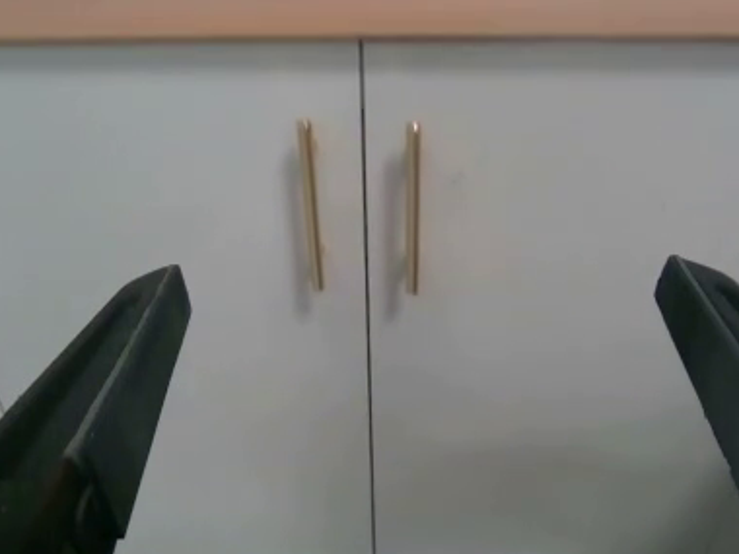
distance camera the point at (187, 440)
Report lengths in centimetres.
70.0 cm
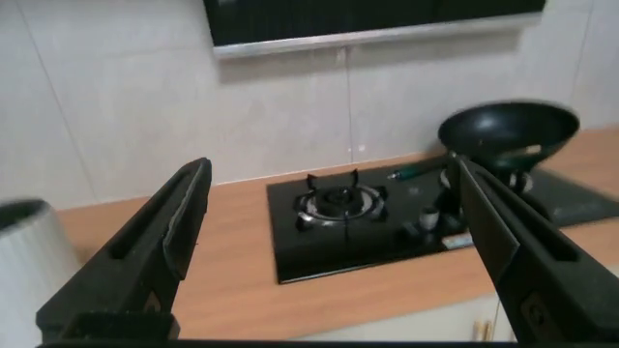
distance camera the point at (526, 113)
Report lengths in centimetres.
80.3 cm
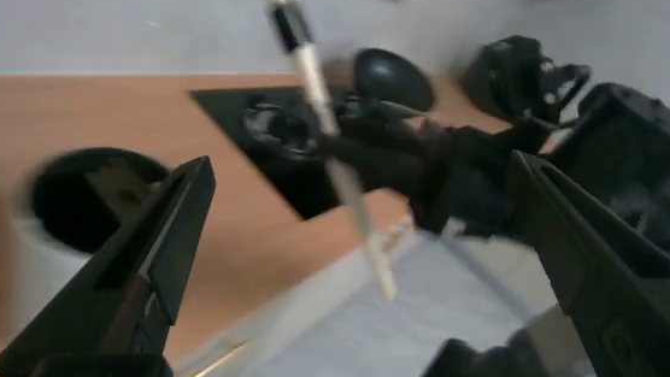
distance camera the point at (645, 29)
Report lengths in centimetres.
163.4 cm
